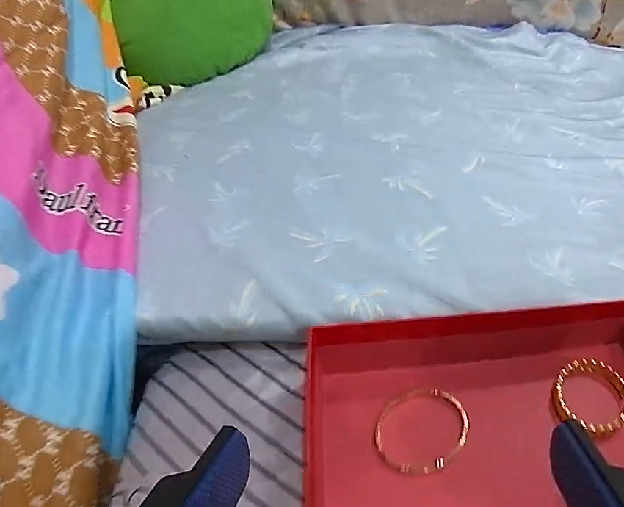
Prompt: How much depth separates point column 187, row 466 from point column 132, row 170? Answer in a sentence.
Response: The gap is 7.0 inches.

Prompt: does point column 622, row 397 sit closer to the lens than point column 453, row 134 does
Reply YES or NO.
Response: YES.

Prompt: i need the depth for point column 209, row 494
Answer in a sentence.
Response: The camera is 3.6 inches from point column 209, row 494.

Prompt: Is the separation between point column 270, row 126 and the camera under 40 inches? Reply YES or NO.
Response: YES.

